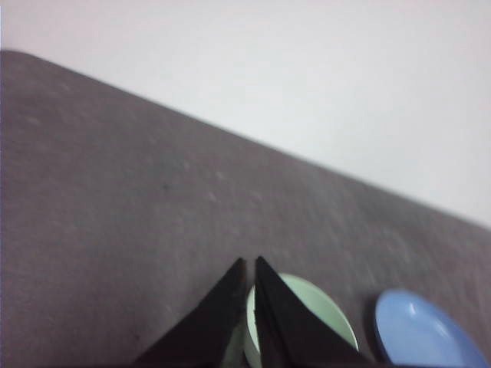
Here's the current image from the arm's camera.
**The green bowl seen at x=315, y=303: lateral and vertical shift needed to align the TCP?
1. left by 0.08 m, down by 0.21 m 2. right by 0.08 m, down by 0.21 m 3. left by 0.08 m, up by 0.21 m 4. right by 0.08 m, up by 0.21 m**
2.

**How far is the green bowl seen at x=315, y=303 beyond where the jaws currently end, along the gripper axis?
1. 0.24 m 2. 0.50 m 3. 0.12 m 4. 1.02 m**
1.

